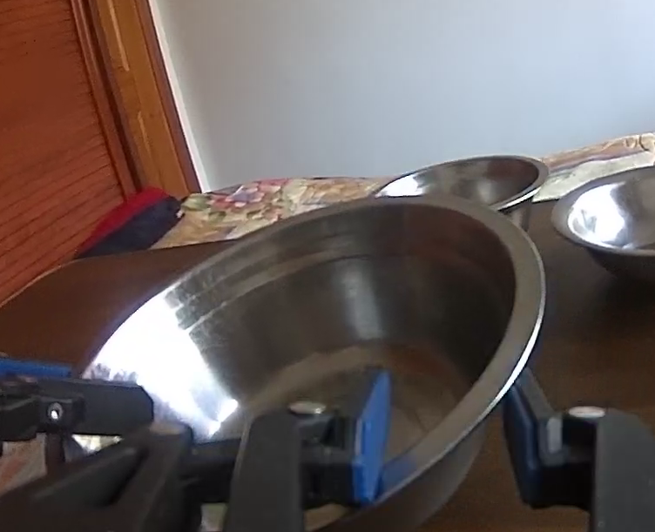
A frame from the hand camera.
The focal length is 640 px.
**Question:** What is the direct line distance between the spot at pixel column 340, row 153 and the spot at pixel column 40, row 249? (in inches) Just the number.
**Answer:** 52.3

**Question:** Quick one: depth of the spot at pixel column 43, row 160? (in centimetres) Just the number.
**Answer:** 126.5

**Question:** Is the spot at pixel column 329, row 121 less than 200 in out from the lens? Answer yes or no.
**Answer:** yes

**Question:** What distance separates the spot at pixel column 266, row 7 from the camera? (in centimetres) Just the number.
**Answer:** 219.0

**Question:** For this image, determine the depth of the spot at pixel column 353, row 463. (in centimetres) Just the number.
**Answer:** 9.7

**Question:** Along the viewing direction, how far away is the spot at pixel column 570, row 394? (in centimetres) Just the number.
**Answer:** 25.4

